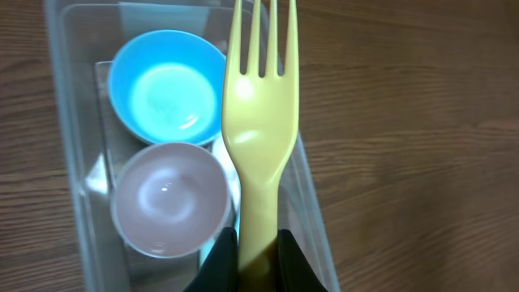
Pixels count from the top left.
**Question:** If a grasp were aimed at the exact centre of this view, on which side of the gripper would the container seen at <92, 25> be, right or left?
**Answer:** Left.

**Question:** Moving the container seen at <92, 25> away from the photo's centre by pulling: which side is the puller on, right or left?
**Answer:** Left.

